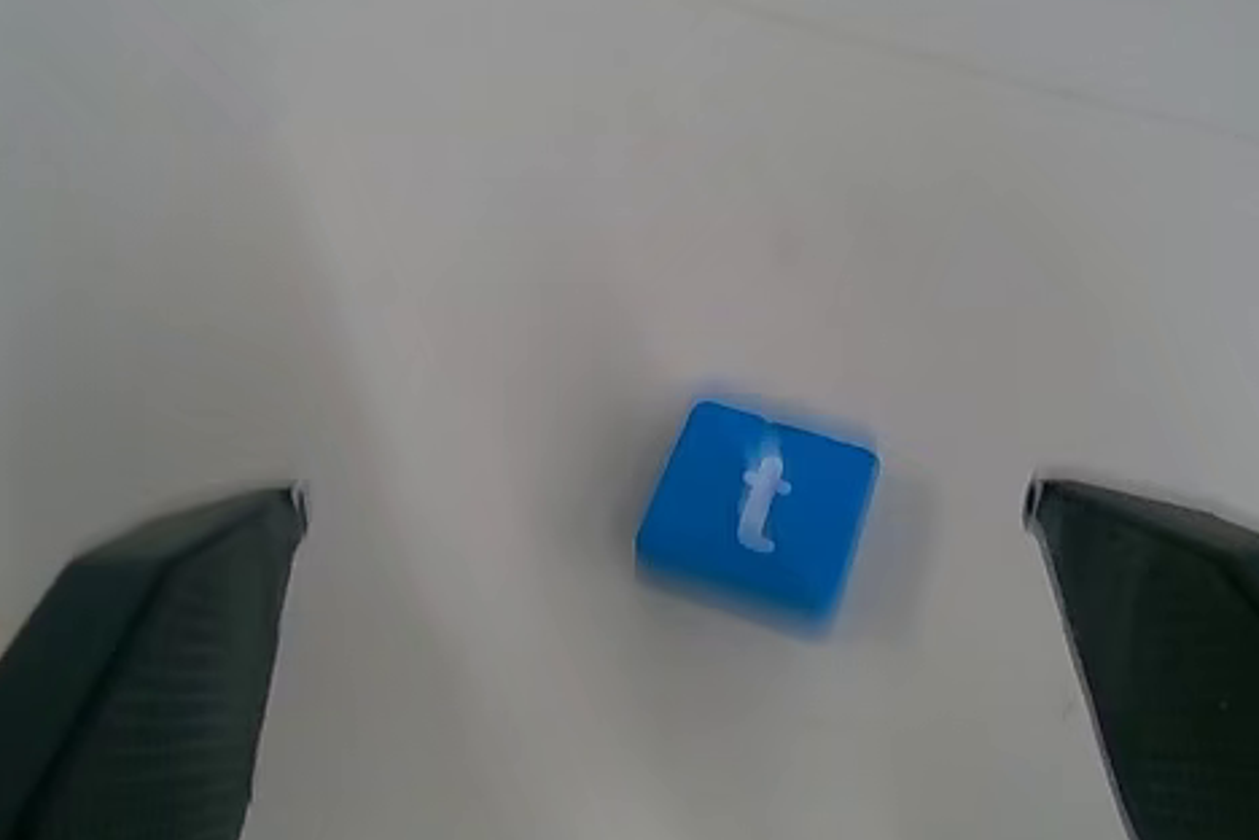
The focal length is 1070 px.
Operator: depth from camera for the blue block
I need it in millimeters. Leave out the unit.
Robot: 171
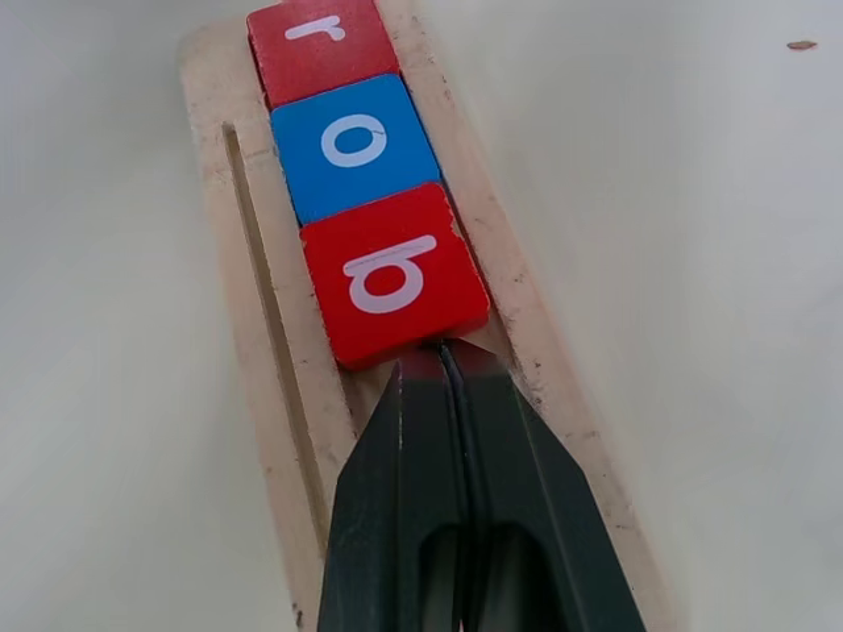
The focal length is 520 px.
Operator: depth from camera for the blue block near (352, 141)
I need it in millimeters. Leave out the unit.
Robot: 113
